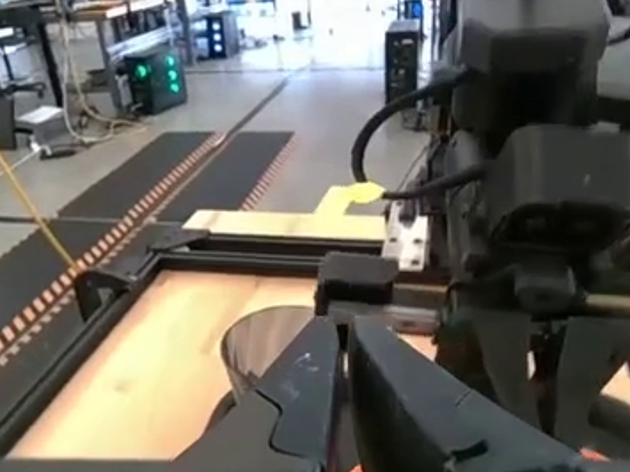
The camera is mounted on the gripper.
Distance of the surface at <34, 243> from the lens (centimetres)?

It's 278.1 centimetres away.

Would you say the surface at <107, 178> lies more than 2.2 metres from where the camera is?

yep

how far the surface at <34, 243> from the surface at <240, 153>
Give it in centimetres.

Close to 145.5 centimetres.

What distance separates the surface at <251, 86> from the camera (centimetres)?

That's 534.8 centimetres.

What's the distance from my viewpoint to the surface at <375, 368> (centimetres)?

Somewhere near 8.2 centimetres.

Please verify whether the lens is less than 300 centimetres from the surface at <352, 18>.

nope

